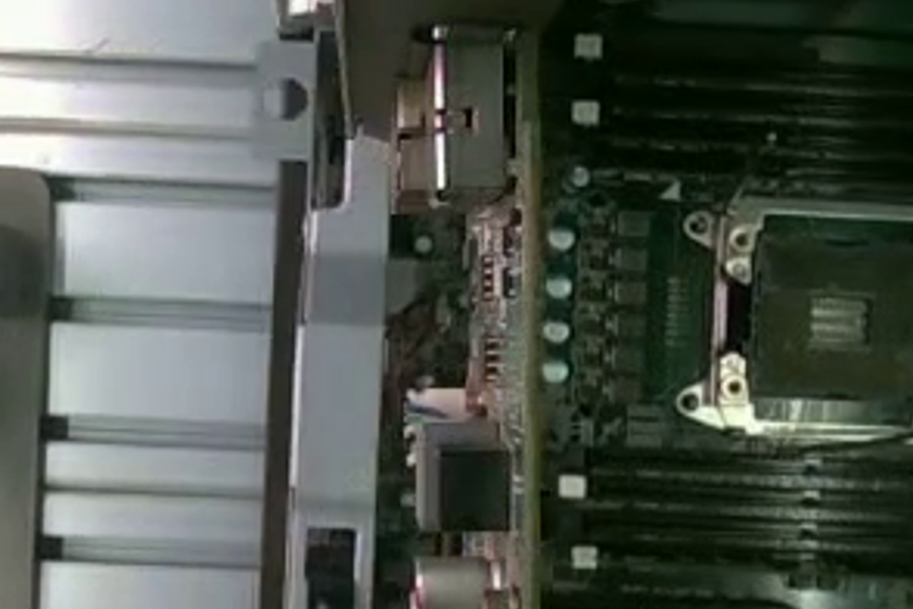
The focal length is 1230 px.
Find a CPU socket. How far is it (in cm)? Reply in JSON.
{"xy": [836, 302], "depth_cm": 38.6}
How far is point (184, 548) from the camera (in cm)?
40.6
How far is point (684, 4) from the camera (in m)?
0.375
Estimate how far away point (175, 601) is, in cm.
40.6
